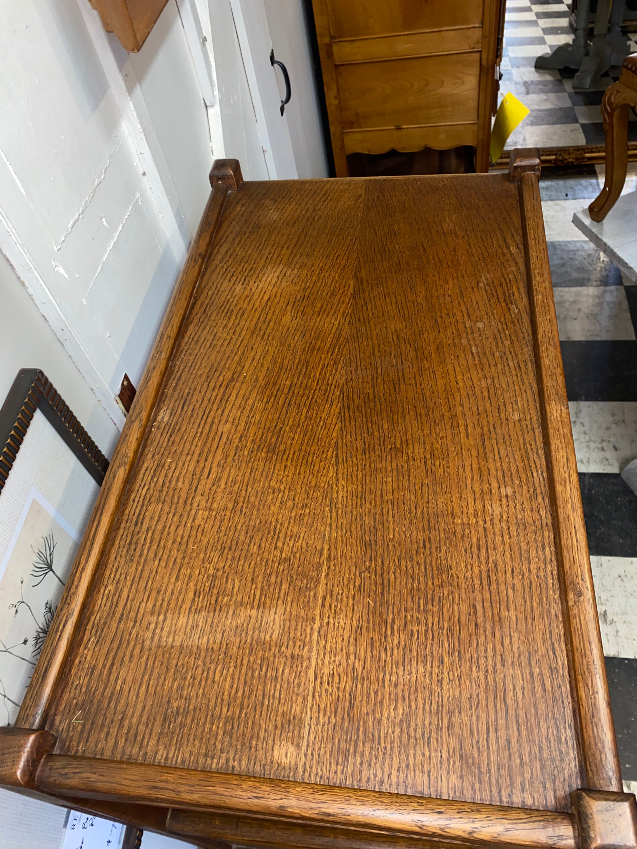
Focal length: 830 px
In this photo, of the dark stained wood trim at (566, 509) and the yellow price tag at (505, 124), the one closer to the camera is the dark stained wood trim.
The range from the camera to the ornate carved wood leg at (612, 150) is 1.74 meters.
